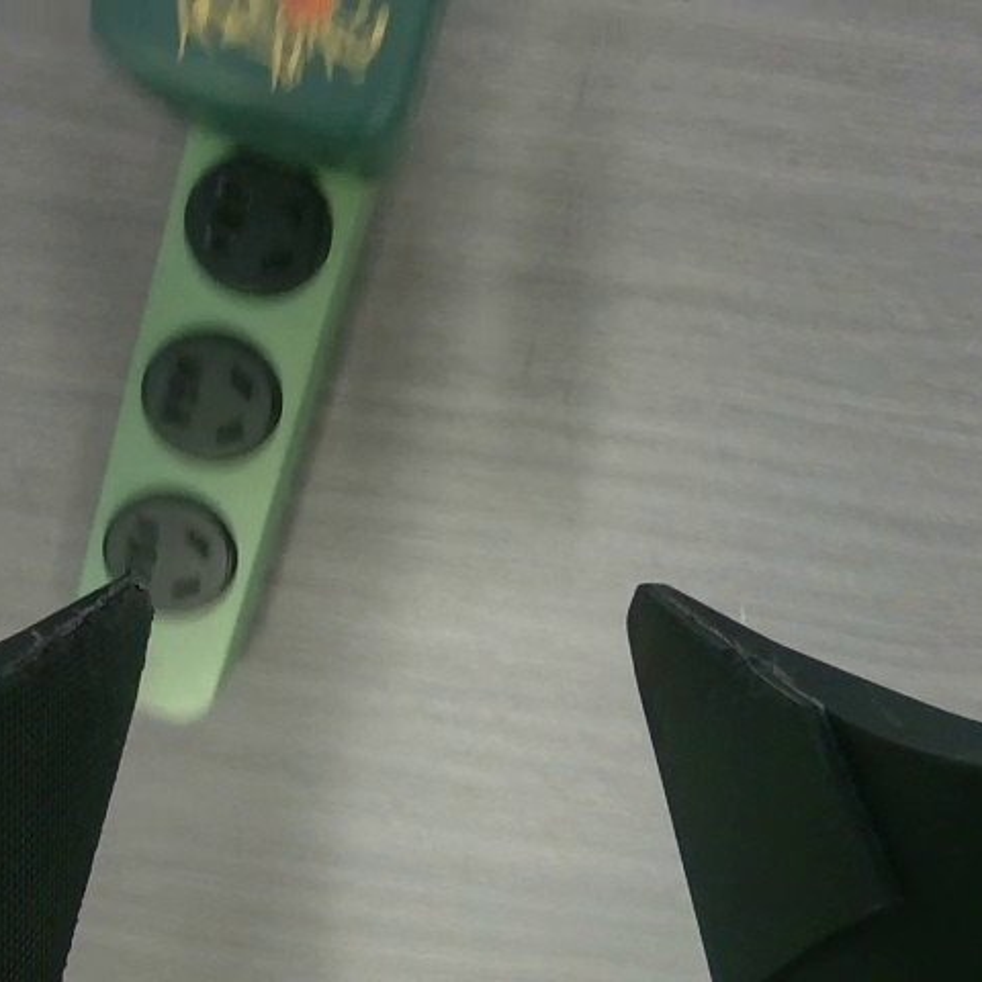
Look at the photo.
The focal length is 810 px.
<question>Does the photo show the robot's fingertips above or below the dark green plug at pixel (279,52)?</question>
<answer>below</answer>
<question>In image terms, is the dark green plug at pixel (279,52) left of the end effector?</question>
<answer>yes</answer>
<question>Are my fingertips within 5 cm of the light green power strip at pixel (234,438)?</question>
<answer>no</answer>
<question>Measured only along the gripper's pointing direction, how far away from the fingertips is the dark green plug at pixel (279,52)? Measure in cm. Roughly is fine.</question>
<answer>7 cm</answer>
